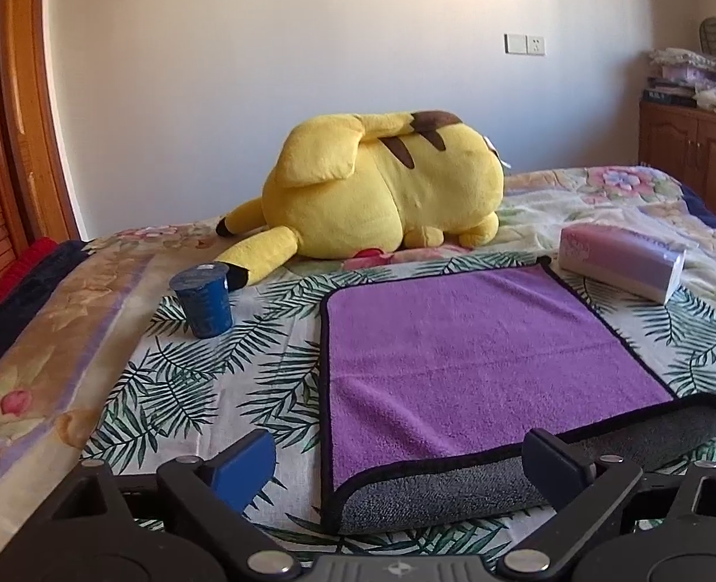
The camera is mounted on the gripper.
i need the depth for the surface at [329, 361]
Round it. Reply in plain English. About 38 cm from the camera.
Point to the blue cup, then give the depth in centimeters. [204, 304], 43 cm
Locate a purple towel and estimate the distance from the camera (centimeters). [474, 350], 37 cm
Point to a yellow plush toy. [381, 187]
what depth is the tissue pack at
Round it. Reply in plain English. Estimated at 44 cm.
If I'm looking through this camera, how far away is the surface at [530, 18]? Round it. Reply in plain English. The surface at [530, 18] sits about 136 cm away.
